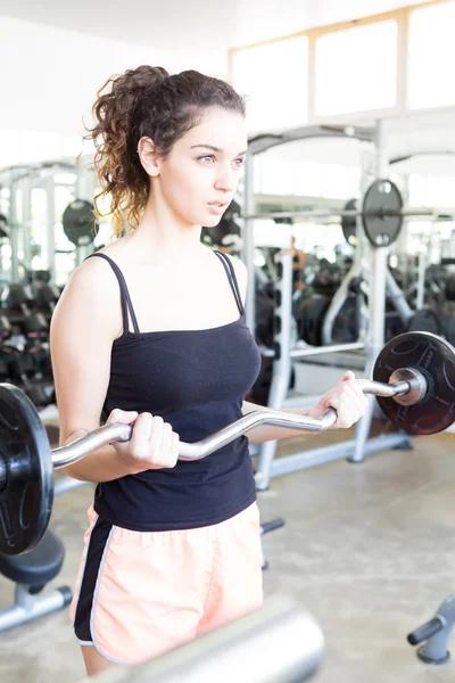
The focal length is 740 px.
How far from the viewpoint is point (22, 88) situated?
6.04m

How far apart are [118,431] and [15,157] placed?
6.03m

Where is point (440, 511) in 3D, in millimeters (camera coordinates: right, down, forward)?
(897, 715, 3115)

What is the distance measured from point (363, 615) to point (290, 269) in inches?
62.8

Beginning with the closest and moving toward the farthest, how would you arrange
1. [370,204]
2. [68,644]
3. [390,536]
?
[68,644], [390,536], [370,204]

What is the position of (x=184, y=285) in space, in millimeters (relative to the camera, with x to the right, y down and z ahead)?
(-58, -76, 1003)

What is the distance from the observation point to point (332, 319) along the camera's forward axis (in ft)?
13.8

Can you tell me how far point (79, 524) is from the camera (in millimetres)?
2932

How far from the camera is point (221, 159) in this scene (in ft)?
3.09

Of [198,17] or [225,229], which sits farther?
[198,17]

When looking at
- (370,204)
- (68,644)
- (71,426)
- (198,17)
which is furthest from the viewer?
(198,17)

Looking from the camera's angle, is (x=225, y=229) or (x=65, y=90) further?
(x=65, y=90)

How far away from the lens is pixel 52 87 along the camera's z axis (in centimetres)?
622

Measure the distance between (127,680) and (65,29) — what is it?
670 centimetres

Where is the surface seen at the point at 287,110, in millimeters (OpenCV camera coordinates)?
(535, -2062, 6629)

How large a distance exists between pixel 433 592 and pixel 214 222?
1.81 meters

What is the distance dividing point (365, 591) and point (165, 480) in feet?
5.38

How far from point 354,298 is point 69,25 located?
3.57 meters

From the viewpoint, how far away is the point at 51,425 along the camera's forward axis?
4465 mm

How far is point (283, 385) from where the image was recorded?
3416mm

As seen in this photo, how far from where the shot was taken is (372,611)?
2.23 m

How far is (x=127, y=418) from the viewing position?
0.68m

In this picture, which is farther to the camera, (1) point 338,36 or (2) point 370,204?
(1) point 338,36
